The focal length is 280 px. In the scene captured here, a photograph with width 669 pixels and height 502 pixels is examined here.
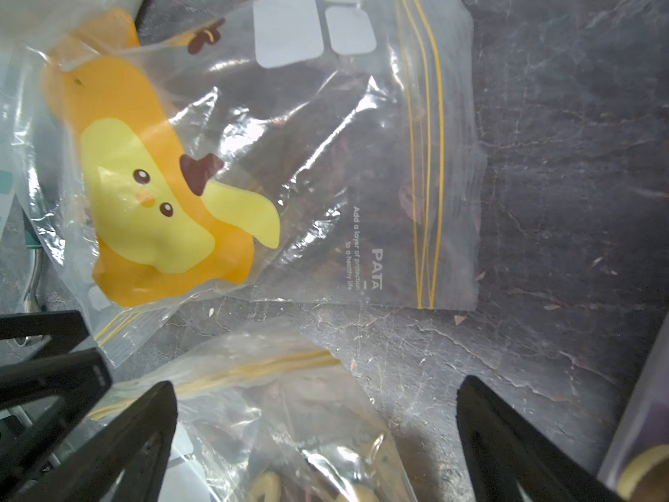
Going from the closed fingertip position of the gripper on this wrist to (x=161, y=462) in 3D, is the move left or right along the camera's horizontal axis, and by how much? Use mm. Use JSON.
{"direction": "left", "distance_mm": 47}

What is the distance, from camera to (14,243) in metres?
0.29

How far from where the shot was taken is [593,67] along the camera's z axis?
0.490ft

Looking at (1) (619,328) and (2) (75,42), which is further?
(2) (75,42)

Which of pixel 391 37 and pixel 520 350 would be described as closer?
pixel 391 37

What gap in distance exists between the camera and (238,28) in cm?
12.5

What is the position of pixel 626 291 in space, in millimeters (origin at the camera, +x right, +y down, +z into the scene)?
(135, 17, 142)

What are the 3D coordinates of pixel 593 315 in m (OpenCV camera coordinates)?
(0.123, 0.028, 0.145)

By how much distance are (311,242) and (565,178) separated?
0.13m

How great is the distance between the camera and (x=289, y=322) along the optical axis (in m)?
0.19

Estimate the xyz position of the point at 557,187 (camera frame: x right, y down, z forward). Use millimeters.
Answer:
(112, -30, 152)

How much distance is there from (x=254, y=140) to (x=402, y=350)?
134 millimetres

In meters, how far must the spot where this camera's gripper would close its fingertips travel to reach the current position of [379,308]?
0.09

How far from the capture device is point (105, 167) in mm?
128

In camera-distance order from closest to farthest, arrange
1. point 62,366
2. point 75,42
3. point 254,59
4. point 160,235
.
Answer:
point 62,366 → point 254,59 → point 160,235 → point 75,42

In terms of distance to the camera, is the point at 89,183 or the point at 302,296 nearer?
the point at 89,183

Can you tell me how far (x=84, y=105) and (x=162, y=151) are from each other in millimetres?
42

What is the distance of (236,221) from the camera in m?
0.15

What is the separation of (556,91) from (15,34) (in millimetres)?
346

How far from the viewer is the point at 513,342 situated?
0.15 m

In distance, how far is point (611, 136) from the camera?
146 mm

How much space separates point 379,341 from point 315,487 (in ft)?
0.27

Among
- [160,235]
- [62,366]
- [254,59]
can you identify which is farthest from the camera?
[160,235]

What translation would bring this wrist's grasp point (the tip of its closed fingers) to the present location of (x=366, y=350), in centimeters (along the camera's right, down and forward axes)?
(2.6, 0.8, 7.8)

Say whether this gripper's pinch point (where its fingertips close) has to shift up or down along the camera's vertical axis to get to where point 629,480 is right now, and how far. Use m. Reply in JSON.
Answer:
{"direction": "down", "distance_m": 0.035}

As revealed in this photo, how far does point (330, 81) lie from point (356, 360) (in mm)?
143

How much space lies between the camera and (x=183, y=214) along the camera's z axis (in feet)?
0.47
